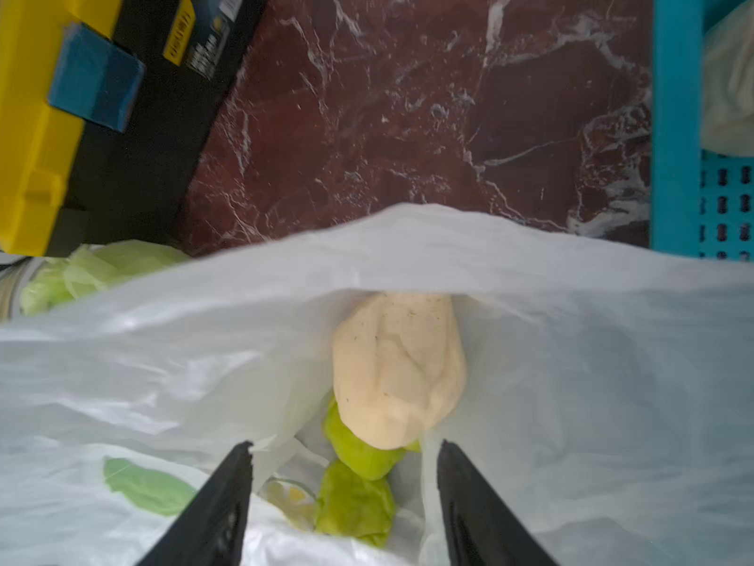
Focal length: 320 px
What is the fingertip distance to the teal basket seen at [713, 197]? (Unit: centimetres)
Approx. 25.7 cm
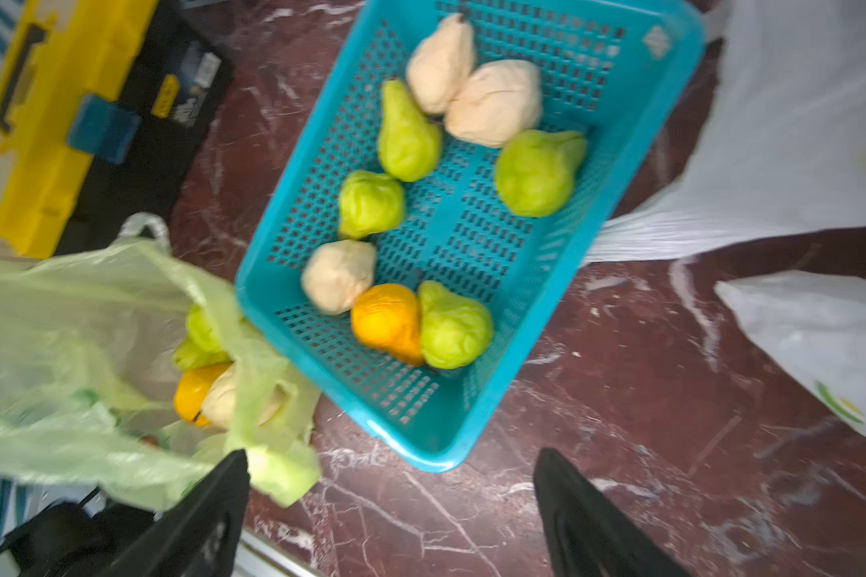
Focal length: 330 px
What is the fingertip distance to the teal basket seen at [614, 42]? (Unit: centimetres)
Approx. 31.5 cm
